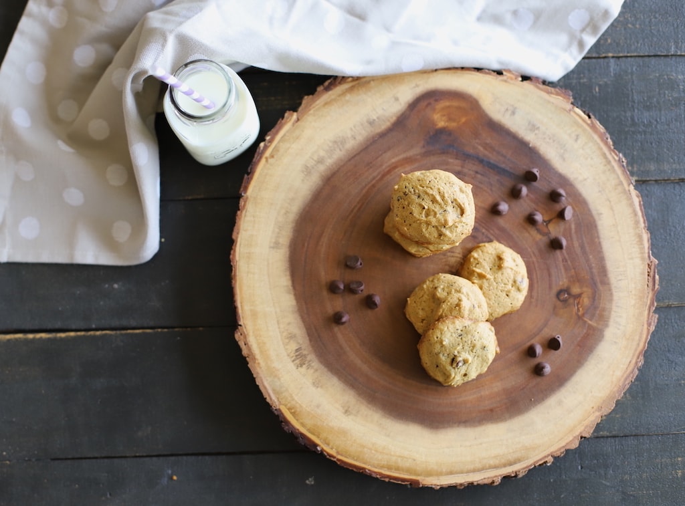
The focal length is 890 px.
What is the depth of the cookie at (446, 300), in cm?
59.7
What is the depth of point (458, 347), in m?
0.59
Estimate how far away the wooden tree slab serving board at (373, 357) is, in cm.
61.9
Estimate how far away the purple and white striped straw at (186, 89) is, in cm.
57.5
